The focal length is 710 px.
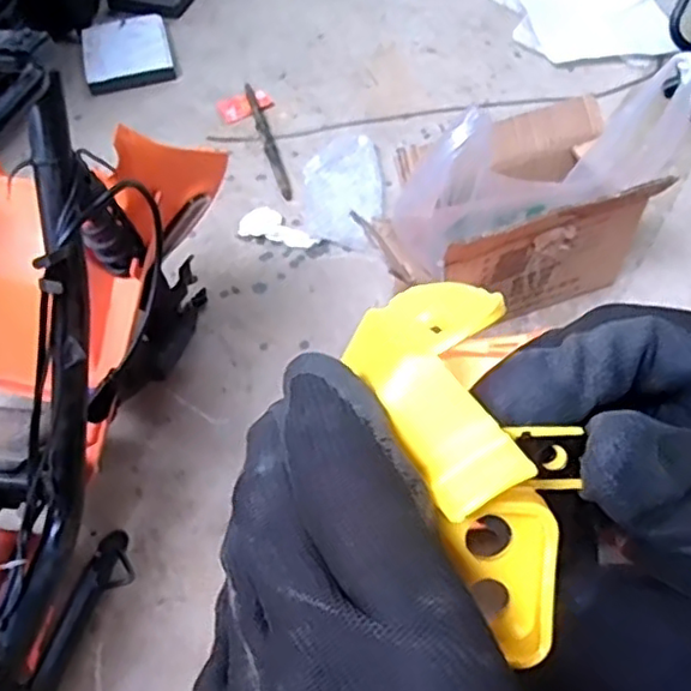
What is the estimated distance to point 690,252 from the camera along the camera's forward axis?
1.028 meters

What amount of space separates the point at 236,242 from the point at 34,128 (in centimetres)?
50.2

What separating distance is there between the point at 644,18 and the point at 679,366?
5.031ft

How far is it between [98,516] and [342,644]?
0.740 metres

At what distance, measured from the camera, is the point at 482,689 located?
0.133 metres

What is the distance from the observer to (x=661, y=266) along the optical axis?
3.335ft

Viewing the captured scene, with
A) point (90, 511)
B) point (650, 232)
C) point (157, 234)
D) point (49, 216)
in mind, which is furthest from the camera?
point (650, 232)

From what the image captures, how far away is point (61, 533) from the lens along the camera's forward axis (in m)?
0.647

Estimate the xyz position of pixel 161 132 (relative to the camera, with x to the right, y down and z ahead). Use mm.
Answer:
(-320, -370, 1239)

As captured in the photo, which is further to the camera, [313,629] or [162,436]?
[162,436]

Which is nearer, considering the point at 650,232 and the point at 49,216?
the point at 49,216

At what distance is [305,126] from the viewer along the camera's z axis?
1.215 metres

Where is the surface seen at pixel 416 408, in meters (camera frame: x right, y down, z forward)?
(0.016, 0.014, 0.164)

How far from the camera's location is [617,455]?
152 millimetres

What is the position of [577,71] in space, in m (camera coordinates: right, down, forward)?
(0.422, -0.498, 1.296)

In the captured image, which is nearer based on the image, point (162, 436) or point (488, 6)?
point (162, 436)

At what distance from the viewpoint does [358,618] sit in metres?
0.139

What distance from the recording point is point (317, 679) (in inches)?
5.39

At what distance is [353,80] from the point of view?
50.60 inches

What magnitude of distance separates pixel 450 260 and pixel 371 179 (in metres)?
0.377

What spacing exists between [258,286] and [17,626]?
53.3 centimetres

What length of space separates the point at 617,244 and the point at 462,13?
0.749 meters

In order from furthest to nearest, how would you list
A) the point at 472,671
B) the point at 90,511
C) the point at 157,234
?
the point at 90,511, the point at 157,234, the point at 472,671
